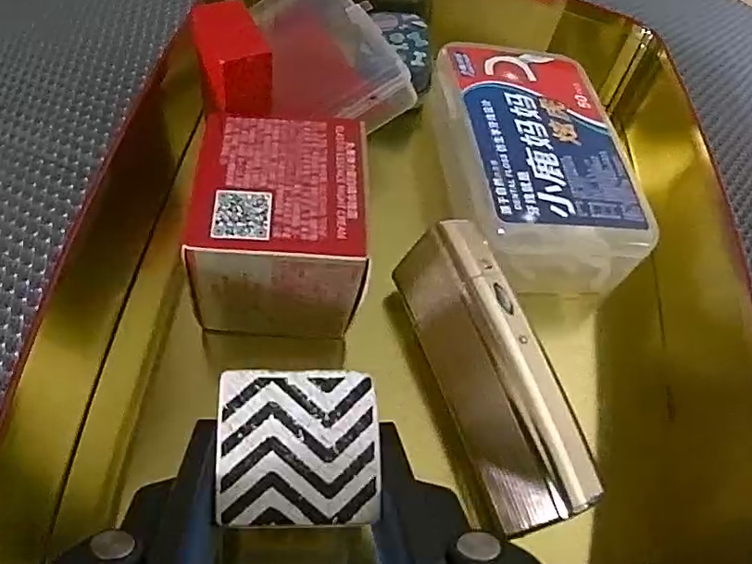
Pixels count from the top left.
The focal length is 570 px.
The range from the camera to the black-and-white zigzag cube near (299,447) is 3.8 in.
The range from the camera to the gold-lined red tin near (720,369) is 4.9 in.
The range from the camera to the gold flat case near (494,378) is 5.1 in.
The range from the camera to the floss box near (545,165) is 6.0 in.
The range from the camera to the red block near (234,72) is 5.4 in.
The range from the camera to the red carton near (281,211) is 5.0 in.
